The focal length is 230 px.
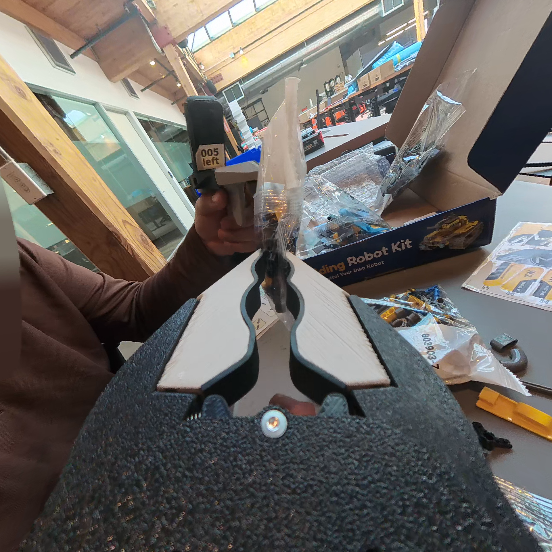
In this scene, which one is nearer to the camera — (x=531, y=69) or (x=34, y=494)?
(x=531, y=69)

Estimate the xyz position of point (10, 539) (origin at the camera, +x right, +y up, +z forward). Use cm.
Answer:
(-25.1, -25.0, 21.9)

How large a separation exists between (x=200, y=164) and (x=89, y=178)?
0.877m

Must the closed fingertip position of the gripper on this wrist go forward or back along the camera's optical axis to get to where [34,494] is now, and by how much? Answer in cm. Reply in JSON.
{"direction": "forward", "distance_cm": 9.3}

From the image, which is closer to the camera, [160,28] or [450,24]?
[450,24]

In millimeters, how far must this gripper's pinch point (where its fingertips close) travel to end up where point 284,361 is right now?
151

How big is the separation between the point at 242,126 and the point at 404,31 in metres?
4.124

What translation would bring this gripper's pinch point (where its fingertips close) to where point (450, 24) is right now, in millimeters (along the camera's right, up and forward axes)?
(280, 391, 219)

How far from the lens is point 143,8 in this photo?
353.0 centimetres

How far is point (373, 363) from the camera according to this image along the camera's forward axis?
0.070m

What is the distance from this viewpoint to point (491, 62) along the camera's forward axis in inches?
11.30

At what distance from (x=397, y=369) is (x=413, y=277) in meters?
0.243

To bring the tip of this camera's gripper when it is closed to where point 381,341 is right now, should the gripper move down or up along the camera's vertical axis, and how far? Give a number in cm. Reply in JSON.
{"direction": "down", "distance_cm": 3.6}

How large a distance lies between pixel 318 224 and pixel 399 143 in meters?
0.264

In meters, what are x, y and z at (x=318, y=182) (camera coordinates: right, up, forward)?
(0.061, 0.132, 0.328)

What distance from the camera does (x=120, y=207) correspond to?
984 millimetres

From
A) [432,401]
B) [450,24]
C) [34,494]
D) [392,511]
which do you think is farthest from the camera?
[450,24]

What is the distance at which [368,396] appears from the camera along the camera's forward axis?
0.061m

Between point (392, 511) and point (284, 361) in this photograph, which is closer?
point (392, 511)

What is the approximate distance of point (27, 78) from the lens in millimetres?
2566

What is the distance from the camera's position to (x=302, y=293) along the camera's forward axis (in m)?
0.098

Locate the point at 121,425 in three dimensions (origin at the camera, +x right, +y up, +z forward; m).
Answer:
(-0.036, -0.035, 0.055)

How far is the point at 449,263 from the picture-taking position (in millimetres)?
267

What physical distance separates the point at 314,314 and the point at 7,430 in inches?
15.06

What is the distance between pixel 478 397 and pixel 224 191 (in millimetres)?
284

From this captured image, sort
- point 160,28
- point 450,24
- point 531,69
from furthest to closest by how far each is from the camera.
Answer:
1. point 160,28
2. point 450,24
3. point 531,69

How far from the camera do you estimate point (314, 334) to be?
0.260 ft
